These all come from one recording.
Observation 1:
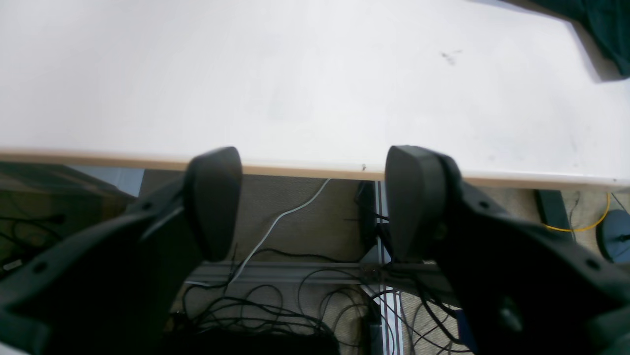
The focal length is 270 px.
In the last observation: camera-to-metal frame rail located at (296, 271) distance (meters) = 0.832
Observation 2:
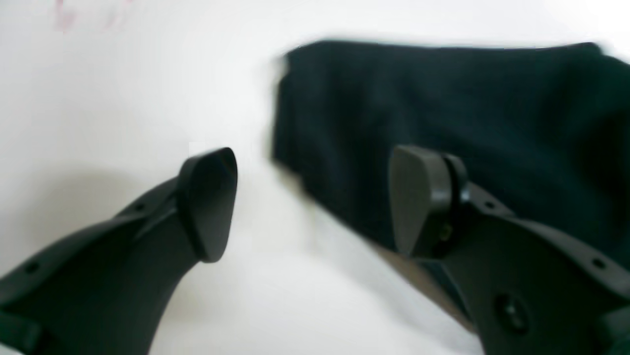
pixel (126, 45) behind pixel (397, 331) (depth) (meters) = 0.064
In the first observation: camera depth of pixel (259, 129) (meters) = 0.203
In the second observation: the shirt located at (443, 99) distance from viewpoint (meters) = 0.213
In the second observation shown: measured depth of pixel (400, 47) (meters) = 0.223
